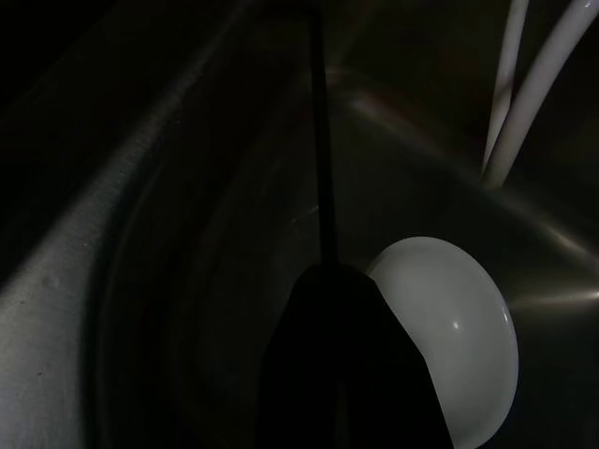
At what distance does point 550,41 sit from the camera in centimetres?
15.1

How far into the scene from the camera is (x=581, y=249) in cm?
34.7

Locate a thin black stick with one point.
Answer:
[322, 168]
